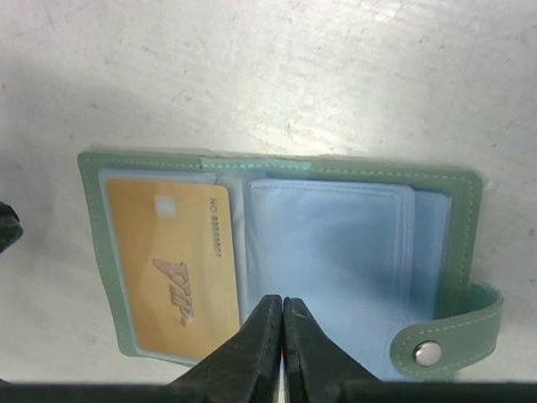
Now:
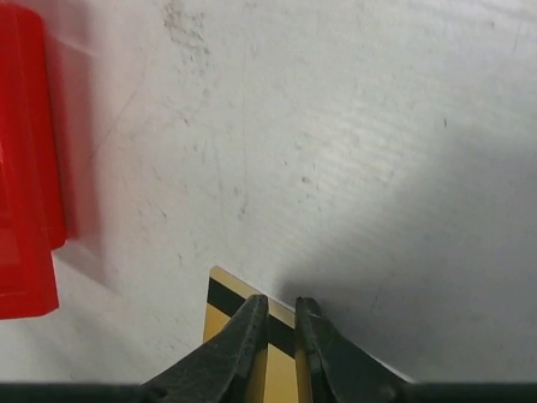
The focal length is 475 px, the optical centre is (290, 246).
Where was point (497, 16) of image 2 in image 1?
out of view
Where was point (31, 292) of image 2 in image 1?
out of view
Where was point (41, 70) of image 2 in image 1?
out of view
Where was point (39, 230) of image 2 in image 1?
out of view
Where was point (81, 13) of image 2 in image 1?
out of view
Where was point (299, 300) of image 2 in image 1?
on the gripper
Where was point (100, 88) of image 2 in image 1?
out of view
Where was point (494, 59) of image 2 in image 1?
out of view
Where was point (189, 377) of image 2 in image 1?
on the gripper
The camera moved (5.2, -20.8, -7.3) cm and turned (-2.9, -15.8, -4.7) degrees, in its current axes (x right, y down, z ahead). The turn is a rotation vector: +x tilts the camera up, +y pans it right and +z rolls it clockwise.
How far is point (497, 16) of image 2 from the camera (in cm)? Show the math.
Same point in image 1: out of view, so can't triangulate
Depth by eye: about 8.8 cm
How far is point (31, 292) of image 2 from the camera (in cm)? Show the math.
Same point in image 1: out of view, so can't triangulate
Depth by eye: about 18.6 cm
